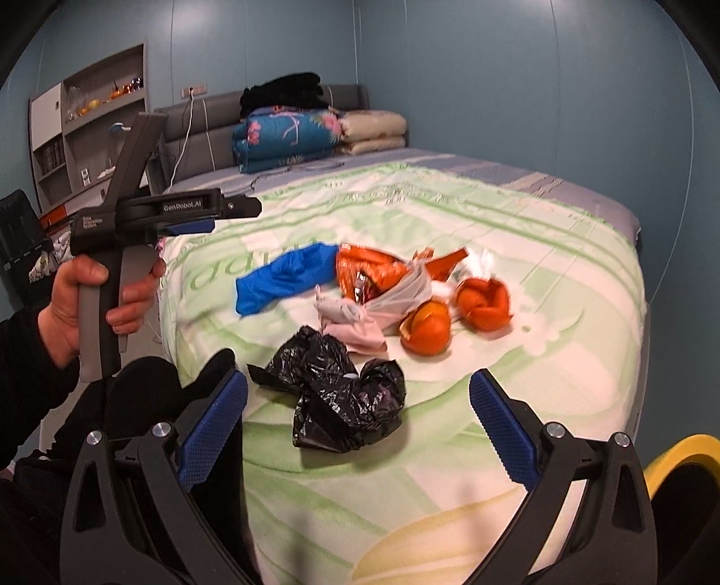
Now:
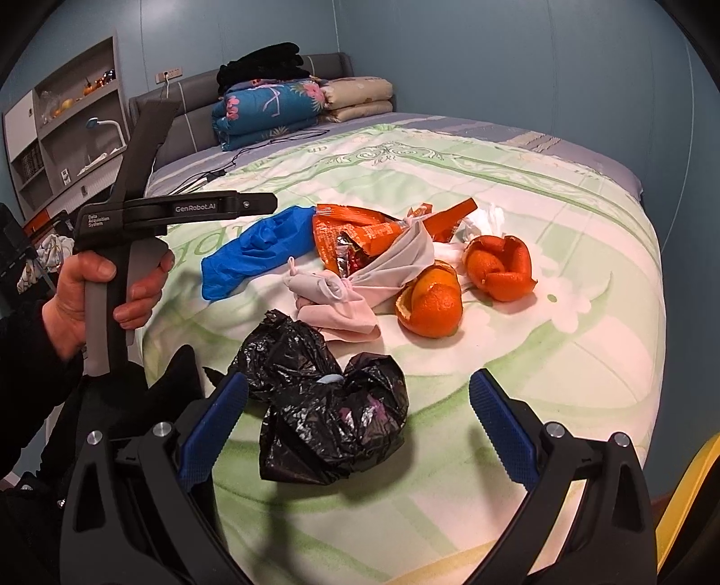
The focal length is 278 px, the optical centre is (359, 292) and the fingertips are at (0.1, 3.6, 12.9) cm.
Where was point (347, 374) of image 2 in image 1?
[363, 372]
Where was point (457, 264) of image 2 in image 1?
[449, 300]
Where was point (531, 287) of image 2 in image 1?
[508, 320]
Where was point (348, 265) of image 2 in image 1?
[363, 295]
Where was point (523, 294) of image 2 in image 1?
[501, 325]
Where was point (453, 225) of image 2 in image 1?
[449, 268]
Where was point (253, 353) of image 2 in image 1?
[287, 357]
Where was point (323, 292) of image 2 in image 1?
[345, 315]
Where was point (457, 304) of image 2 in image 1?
[447, 330]
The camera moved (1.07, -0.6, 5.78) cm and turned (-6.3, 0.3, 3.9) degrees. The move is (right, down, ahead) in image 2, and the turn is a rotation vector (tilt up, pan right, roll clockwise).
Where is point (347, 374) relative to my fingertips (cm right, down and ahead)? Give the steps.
Match in image 1: (363, 372)
Lens distortion: small
Corrected for the turn = (363, 372) rotated by (6.3, -0.3, -3.9) degrees = (366, 339)
Disparity in y = 339 − 374 = -35 px
Pixels from centre = 339 − 292 = 47 px
Depth = (focal length × move down − pixels from centre × move ahead) / disparity = (278 × (-0.6) − 47 × 5.78) / (-35) = (-166.8 − 271.66) / (-35) = -438.46 / (-35) = 12.5 cm
Right of the camera = (x − centre x) × depth / focal length = (347 − 359) × 12.5 / 278 = -0.5 cm
Down from the camera = (y − centre y) × depth / focal length = (374 − 292) × 12.5 / 278 = 3.7 cm
From the fingertips = (right, down, depth) − fingertips = (-0.5, 3.7, 12.5) − (0.1, 3.6, 12.9) = (-0.6, 0.1, -0.4) cm
Would closing now pinch that exact spot? yes
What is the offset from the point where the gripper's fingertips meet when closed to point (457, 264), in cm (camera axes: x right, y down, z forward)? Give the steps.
Match in image 1: (449, 300)
Lens distortion: small
Corrected for the turn = (449, 300) rotated by (6.3, -0.3, -3.9) degrees = (447, 263)
Disparity in x = 447 − 457 = -10 px
Pixels from centre = 447 − 359 = 88 px
Depth = (focal length × move right − pixels from centre × move ahead) / disparity = (278 × 1.07 − 88 × 5.78) / (-10) = (297.46 − 508.64) / (-10) = -211.18 / (-10) = 21.1 cm
Right of the camera ≈ 7.8 cm
Down from the camera ≈ -2.2 cm
From the fingertips = (right, down, depth) − fingertips = (7.8, -2.2, 21.1) − (0.1, 3.6, 12.9) = (7.7, -5.8, 8.2) cm
Would closing now pinch that exact spot? no
